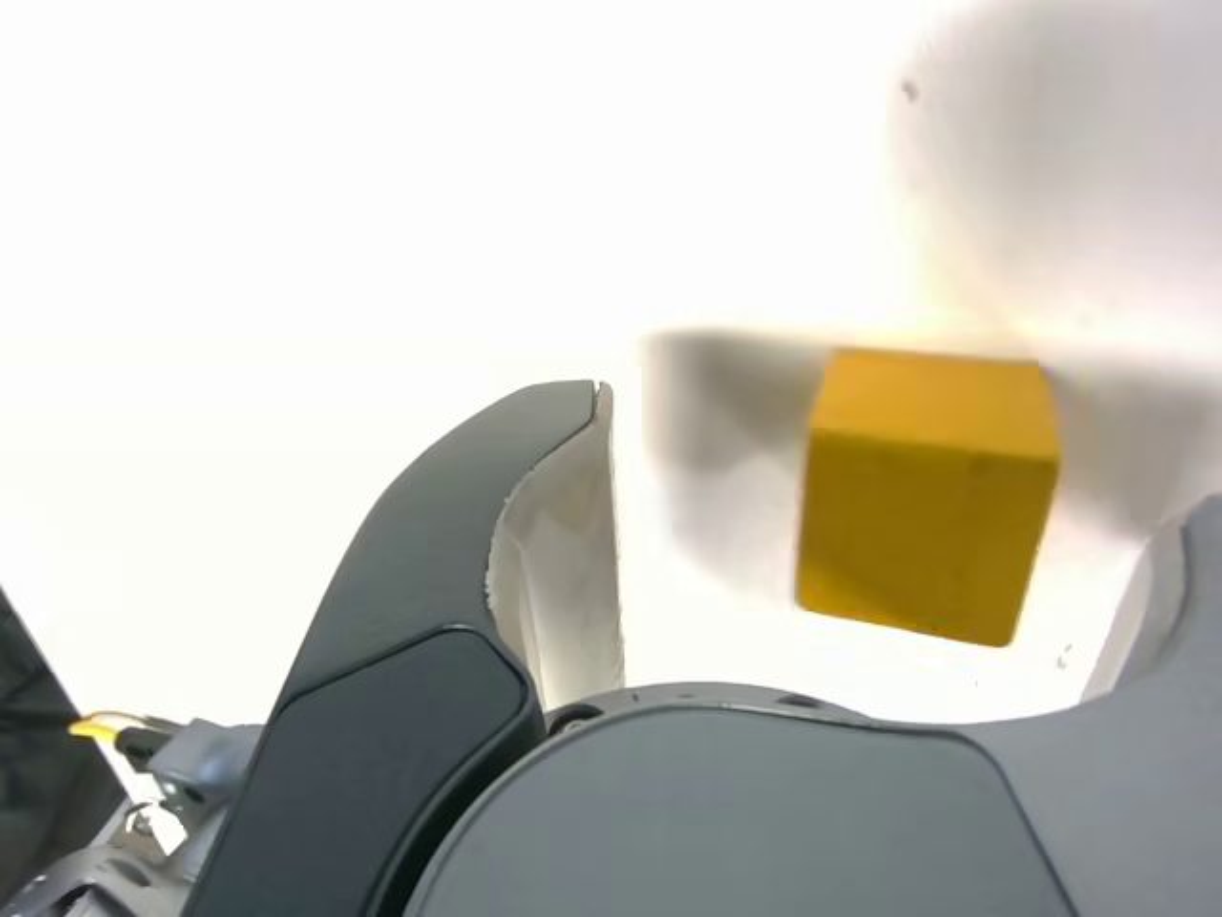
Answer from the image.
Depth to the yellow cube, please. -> Approximately 121 millimeters.
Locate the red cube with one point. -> I can't see the red cube here.
